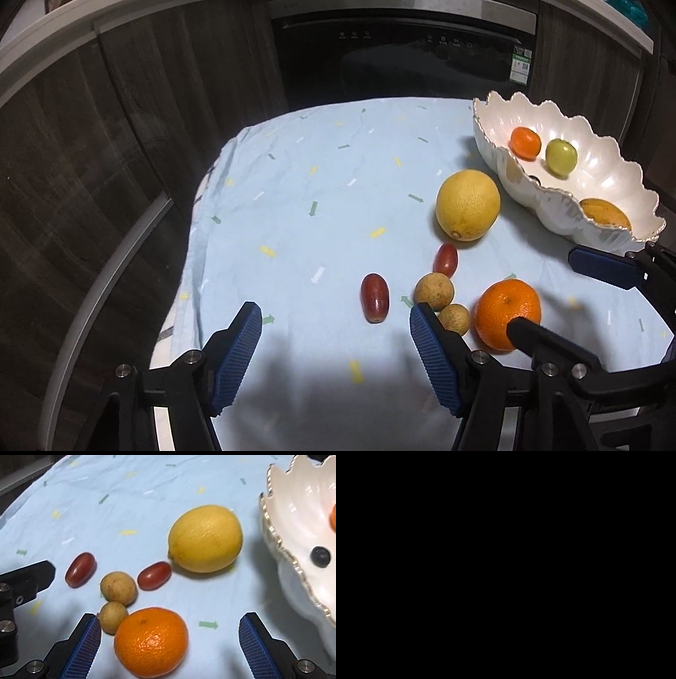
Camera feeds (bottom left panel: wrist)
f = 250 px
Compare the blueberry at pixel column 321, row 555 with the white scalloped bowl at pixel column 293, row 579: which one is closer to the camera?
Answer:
The white scalloped bowl, by the look of it.
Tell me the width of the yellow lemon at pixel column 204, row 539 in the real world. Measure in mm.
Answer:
59 millimetres
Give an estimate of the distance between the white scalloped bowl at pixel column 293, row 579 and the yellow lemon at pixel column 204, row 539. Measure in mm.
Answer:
approx 72 millimetres
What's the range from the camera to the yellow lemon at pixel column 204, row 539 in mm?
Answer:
That's 180 millimetres.
